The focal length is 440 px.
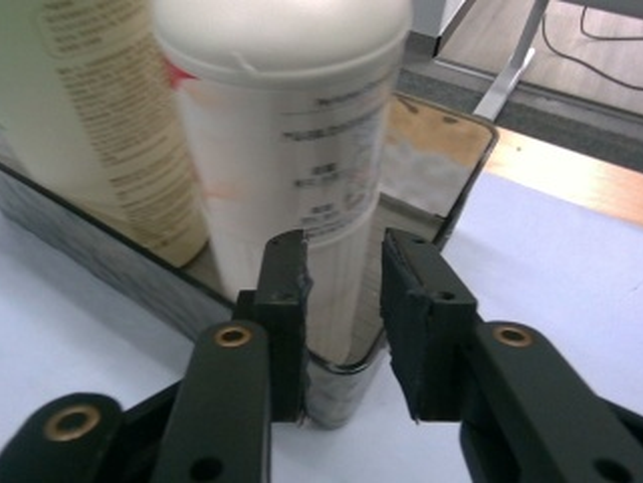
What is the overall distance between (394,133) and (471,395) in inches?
8.00

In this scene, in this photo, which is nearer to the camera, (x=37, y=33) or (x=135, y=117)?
(x=37, y=33)

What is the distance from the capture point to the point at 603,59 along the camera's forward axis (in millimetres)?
1612

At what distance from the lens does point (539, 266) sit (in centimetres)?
26.3

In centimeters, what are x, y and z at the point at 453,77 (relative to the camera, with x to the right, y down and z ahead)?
(45.5, -56.8, 152.7)

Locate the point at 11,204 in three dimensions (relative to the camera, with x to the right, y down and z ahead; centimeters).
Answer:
(-17.3, -2.1, 23.5)

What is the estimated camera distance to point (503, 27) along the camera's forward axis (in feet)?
5.735

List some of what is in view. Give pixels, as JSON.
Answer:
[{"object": "cream bottle", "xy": [284, 129]}]

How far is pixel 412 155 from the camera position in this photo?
0.260m

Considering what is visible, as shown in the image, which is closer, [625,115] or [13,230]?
[13,230]

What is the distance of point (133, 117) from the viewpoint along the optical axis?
0.552 feet

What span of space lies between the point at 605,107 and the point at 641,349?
58.98 inches

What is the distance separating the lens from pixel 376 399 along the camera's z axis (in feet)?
0.694

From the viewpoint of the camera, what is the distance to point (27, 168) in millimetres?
182

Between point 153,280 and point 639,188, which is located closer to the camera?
point 153,280

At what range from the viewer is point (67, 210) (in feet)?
0.593

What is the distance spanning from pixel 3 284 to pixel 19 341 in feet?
0.138

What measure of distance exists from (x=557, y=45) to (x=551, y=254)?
1.744 m
